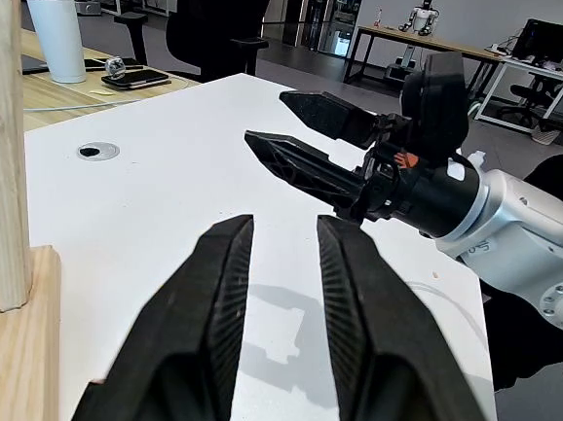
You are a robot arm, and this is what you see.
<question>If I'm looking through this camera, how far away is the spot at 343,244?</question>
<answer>It's about 3.0 in away.</answer>
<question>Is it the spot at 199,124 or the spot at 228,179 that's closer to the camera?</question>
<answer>Pretty sure it's the spot at 228,179.</answer>
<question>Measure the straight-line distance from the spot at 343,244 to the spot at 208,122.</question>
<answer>23.2 in or so.</answer>
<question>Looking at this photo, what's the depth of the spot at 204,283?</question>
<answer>It's roughly 2.5 in from the lens.</answer>
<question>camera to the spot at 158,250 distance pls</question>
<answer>About 12.6 in from the camera.</answer>
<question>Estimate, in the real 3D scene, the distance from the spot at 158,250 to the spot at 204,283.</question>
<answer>I get 11.1 in.</answer>
